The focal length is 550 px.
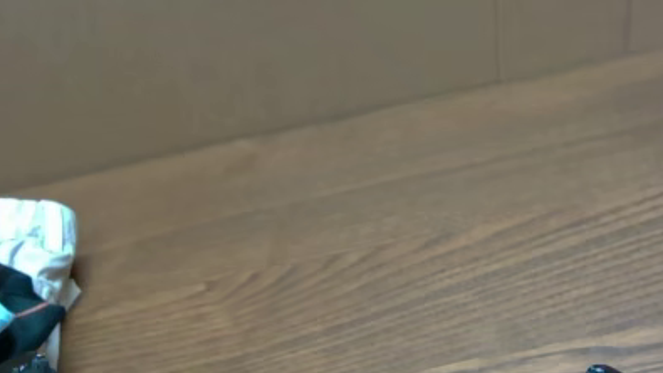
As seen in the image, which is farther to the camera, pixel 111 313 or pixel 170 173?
pixel 170 173

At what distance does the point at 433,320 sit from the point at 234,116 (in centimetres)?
37.1

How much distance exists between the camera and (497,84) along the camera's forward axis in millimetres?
613

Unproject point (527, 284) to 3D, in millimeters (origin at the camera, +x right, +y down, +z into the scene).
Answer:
(121, 61, 338)

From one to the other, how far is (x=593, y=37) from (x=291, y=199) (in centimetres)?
38.5

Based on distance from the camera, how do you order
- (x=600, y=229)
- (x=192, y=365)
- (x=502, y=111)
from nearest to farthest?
1. (x=192, y=365)
2. (x=600, y=229)
3. (x=502, y=111)

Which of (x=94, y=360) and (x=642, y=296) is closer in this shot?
(x=642, y=296)

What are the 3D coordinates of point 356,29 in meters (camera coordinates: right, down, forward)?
(0.026, -0.165, 0.578)

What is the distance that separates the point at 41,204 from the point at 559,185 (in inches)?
15.71

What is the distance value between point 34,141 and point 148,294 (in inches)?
12.51

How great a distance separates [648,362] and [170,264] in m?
0.332

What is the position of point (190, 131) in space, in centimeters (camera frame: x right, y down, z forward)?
(-16.1, -6.2, 62.0)

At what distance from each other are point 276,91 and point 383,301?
1.066 ft

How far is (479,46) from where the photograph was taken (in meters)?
0.598

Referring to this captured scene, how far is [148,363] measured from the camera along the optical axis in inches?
13.49

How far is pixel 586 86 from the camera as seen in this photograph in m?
0.563

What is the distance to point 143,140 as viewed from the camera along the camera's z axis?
2.040 feet

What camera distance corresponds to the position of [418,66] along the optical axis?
0.604 metres

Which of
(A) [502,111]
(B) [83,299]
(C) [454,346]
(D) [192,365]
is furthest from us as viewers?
(A) [502,111]

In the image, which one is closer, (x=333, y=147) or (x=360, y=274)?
(x=360, y=274)

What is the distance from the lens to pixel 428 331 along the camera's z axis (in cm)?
32.1

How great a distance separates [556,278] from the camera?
0.339 meters

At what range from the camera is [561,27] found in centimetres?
59.5
